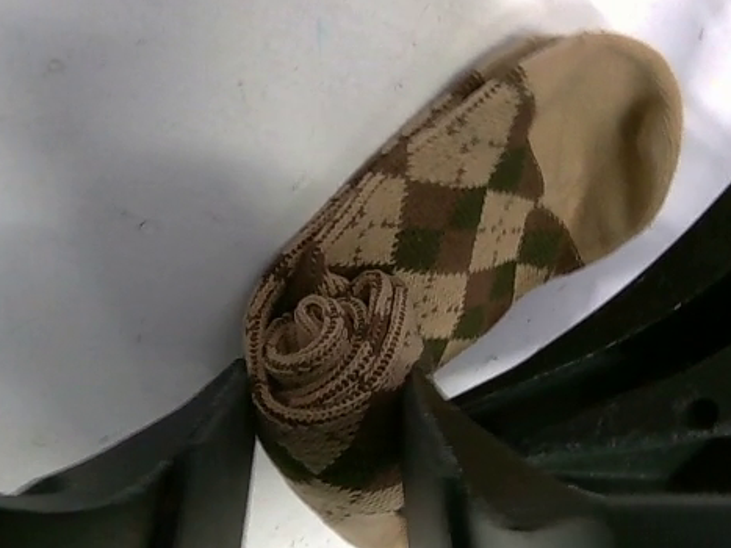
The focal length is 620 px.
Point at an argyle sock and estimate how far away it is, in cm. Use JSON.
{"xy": [537, 165], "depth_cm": 16.9}
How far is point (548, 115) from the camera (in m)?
0.162
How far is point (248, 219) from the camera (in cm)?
13.9
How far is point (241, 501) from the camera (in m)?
0.121
